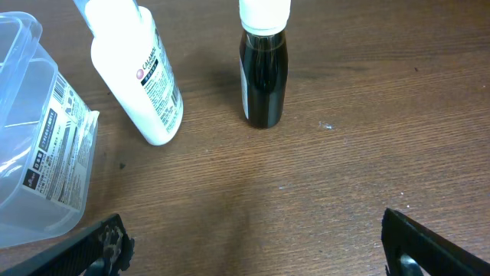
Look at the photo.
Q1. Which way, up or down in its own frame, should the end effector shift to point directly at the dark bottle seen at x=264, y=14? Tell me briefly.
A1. Move the gripper up.

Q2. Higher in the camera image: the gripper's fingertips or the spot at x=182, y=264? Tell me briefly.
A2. In the camera image, the gripper's fingertips appear higher than the spot at x=182, y=264.

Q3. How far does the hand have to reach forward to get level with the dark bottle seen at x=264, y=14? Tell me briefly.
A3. Around 0.085m to go.

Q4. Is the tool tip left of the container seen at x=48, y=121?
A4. No.

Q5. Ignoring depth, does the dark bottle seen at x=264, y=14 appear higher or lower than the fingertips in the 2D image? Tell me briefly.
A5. The dark bottle seen at x=264, y=14 is higher in the 2D image.

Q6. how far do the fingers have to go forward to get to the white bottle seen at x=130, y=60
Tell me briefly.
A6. The white bottle seen at x=130, y=60: 0.080m.

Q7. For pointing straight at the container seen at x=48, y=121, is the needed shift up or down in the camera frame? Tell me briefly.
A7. Direction: up.

